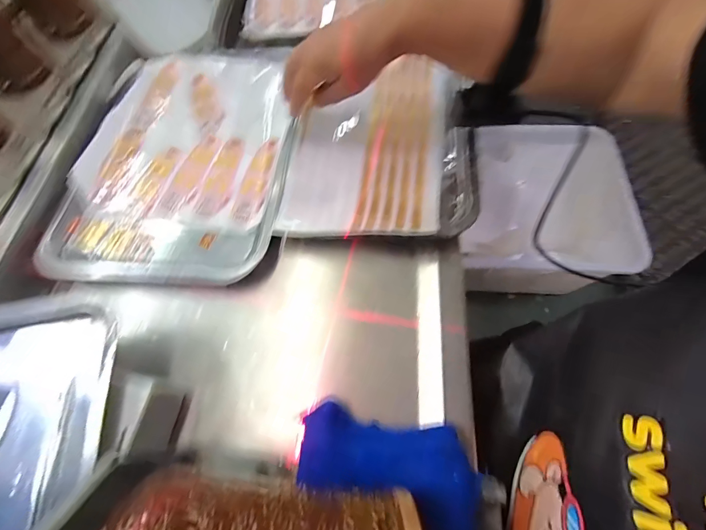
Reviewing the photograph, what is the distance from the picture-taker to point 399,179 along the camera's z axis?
0.377 meters

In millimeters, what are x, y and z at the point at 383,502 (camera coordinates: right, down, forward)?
(17, 131, 190)

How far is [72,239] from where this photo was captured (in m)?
0.385

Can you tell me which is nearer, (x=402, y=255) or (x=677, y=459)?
(x=677, y=459)

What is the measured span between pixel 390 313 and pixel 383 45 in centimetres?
23.7

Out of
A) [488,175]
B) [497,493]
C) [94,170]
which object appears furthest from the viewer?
[488,175]

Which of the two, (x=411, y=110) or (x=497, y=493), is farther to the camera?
(x=411, y=110)

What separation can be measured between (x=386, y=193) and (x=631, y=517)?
30.3 cm

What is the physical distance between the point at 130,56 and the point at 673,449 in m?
0.706

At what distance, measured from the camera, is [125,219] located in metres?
0.401

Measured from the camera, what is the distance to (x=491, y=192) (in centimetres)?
101.2

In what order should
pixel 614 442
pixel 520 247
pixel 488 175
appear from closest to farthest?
1. pixel 614 442
2. pixel 520 247
3. pixel 488 175

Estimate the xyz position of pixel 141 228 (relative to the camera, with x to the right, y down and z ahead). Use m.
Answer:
(-0.241, -0.041, 0.394)

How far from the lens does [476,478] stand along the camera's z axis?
0.232 m

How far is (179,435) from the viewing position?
0.932 feet

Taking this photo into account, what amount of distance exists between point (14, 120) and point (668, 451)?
73.2 cm

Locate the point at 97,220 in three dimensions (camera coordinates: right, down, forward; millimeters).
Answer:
(-295, -52, 399)

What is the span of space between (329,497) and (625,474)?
0.515 feet

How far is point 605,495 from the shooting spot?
18.8 cm

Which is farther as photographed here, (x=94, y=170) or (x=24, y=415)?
(x=94, y=170)

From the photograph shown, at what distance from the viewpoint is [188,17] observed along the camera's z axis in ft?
1.974

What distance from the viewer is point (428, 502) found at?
0.219 meters

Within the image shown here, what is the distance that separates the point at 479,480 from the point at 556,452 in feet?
0.190
